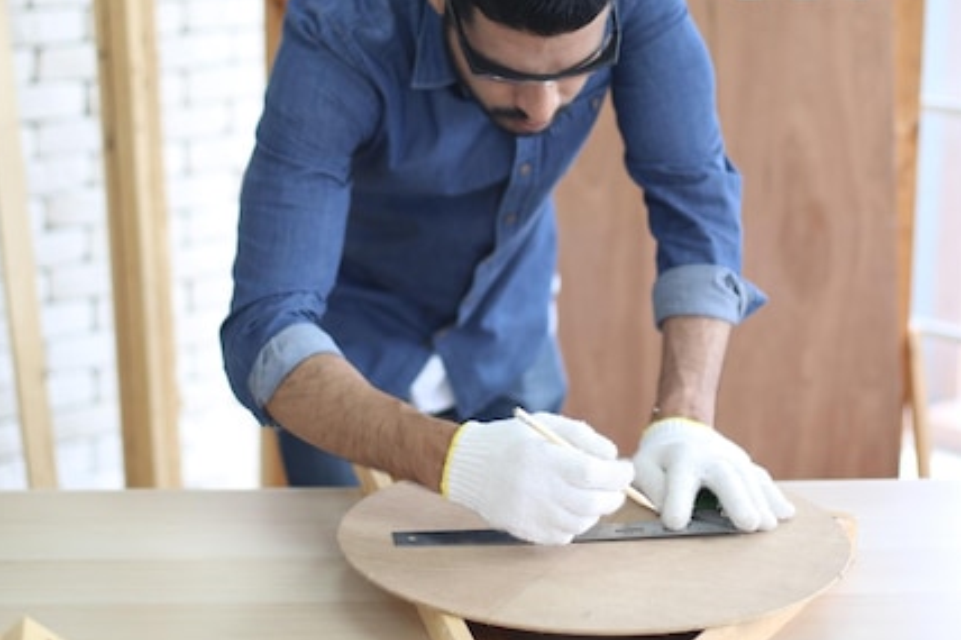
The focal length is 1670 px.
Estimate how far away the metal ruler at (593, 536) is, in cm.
174.6
